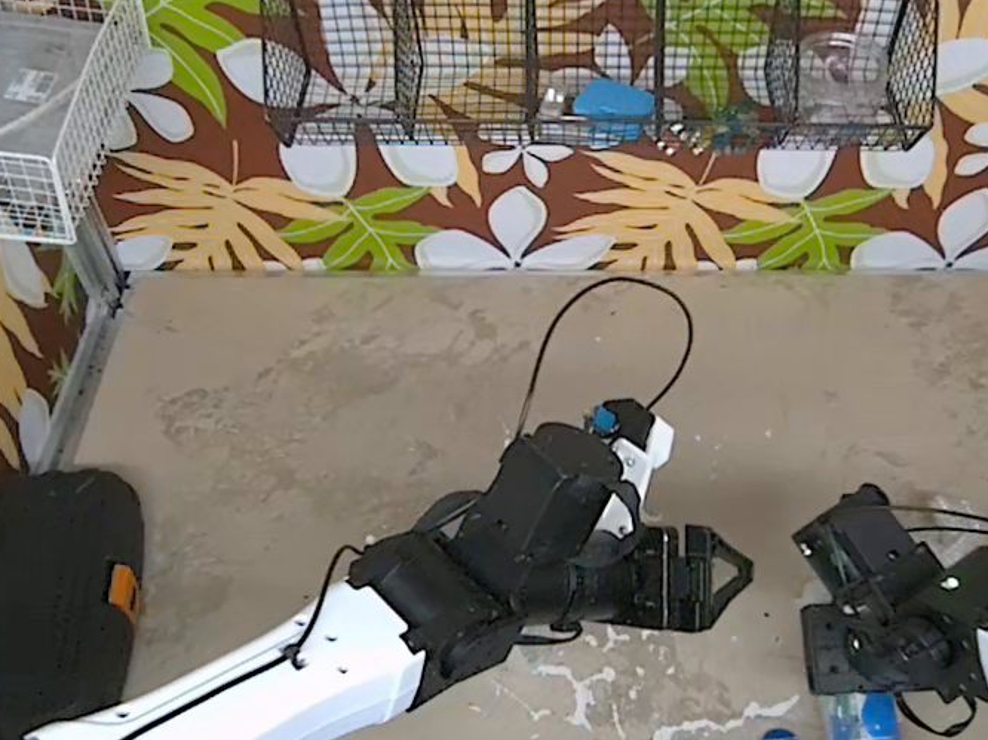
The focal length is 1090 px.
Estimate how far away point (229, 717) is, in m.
0.487
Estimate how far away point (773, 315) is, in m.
1.212
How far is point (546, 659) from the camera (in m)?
0.939
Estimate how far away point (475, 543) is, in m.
0.618
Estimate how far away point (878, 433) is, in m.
1.099
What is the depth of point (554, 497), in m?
0.592
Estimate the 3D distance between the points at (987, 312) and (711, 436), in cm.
36.8
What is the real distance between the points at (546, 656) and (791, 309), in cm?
50.3
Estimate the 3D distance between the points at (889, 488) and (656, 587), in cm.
46.7
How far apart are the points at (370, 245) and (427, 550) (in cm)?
70.6
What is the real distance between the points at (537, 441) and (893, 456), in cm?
58.2
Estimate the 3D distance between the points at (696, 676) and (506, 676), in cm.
16.3
